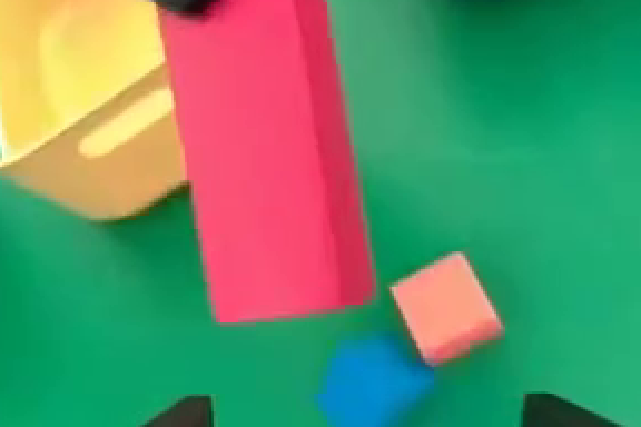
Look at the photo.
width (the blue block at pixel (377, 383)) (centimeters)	3.9
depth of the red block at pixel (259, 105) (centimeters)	11.2
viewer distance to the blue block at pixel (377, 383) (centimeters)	25.9
